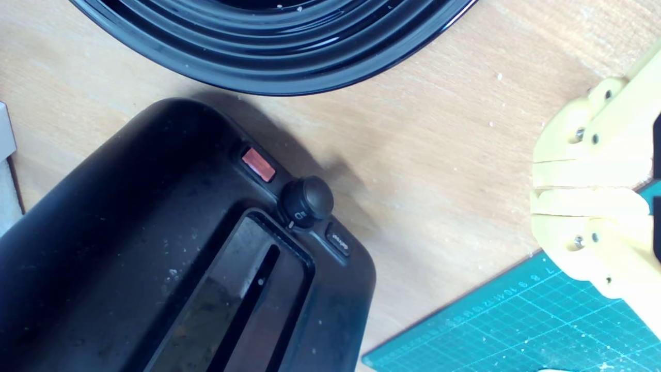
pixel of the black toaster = (154, 247)
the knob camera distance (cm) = 27.9
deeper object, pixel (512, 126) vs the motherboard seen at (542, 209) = Not in this picture
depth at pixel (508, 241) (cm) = 33.2
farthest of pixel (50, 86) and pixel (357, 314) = pixel (50, 86)
